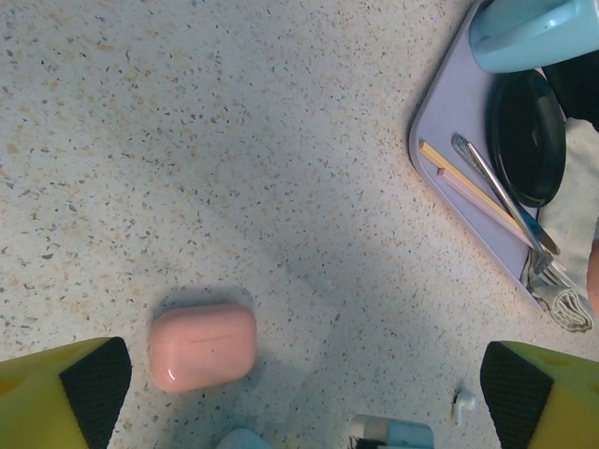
Okay, the spot at <187, 261> versus the tray at <447, 131>: which one's closer to the camera? Answer: The spot at <187, 261>, by the look of it.
How far is the fork at <496, 182> from me, looking through this camera? Answer: The camera is 35.5 cm from the fork at <496, 182>.
How far off is the spot at <357, 427> from whoever took this picture? Answer: Estimated at 16.6 cm.
Camera-to-spot at <378, 250> range? Answer: Roughly 29.4 cm from the viewpoint.
What's nearer the camera in this picture, the spot at <120, 197> or the spot at <464, 385>? Answer: The spot at <120, 197> is closer to the camera.
Would the spot at <303, 228> be more than 50 cm from the camera in this shot? Reply YES or NO. Answer: NO
